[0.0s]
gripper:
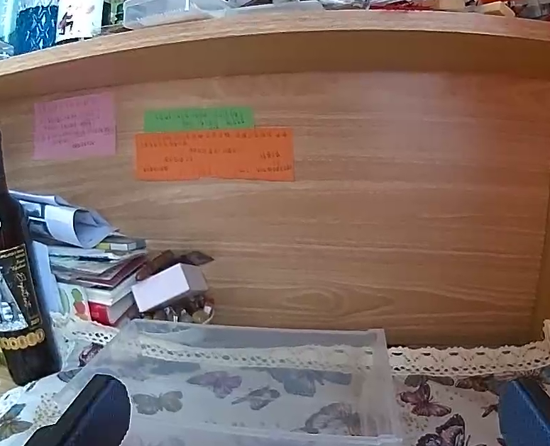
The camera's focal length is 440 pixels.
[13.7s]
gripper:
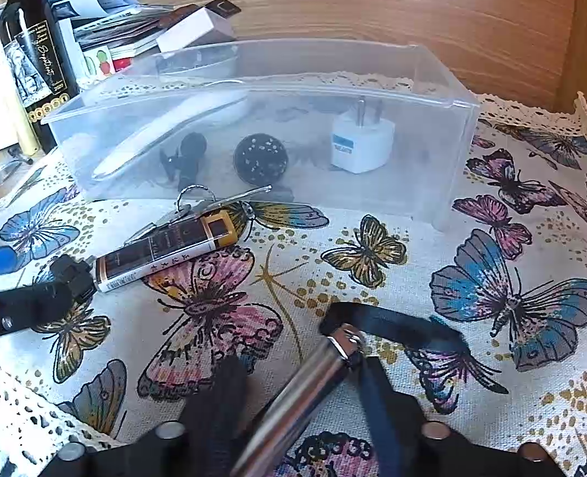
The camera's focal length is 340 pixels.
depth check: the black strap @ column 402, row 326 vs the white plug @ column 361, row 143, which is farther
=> the white plug
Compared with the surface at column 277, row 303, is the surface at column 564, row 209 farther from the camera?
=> yes
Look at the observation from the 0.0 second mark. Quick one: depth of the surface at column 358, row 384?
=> 42.9 cm
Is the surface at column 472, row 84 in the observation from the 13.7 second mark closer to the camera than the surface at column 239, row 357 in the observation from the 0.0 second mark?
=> yes
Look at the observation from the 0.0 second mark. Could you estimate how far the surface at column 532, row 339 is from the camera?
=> 47.7 cm
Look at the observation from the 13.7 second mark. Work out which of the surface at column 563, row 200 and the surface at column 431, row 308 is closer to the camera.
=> the surface at column 431, row 308
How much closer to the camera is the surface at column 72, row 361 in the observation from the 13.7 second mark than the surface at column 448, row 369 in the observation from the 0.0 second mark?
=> 30.9 cm
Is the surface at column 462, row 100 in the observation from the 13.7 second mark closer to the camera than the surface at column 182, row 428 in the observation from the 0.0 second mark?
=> yes
